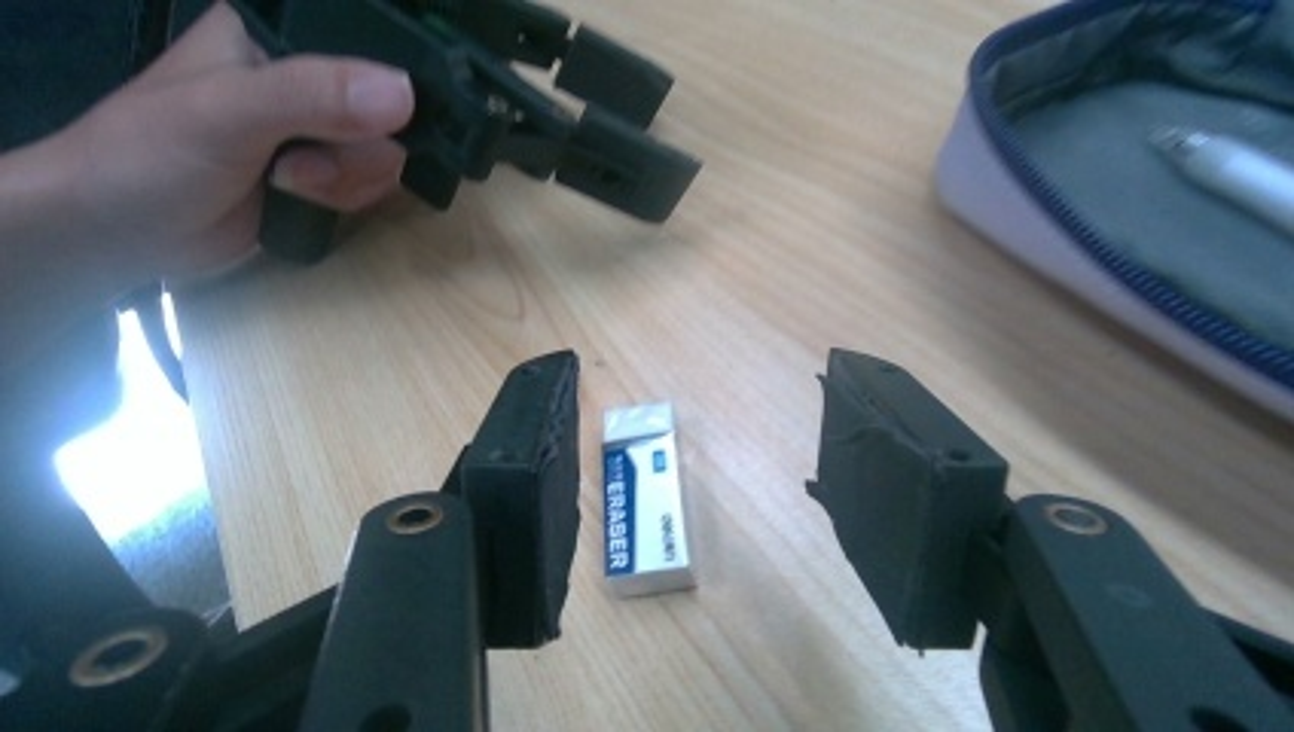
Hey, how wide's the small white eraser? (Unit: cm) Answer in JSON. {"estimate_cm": 1.7}
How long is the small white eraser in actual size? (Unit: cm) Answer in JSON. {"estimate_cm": 4.4}
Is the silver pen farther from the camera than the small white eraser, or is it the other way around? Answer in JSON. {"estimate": "silver pen"}
